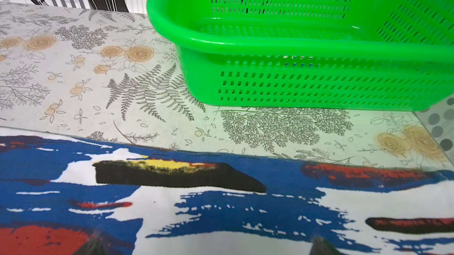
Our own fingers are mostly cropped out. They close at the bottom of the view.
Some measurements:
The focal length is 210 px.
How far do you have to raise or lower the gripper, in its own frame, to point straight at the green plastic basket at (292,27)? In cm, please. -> 6.9 centimeters up.
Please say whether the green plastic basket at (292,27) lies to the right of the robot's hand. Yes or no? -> Yes.
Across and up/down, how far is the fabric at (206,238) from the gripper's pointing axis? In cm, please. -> 0.1 centimeters left, 5.6 centimeters down.
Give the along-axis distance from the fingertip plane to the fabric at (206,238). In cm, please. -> 4.7 centimeters.
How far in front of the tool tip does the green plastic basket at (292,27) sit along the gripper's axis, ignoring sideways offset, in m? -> 0.341 meters.
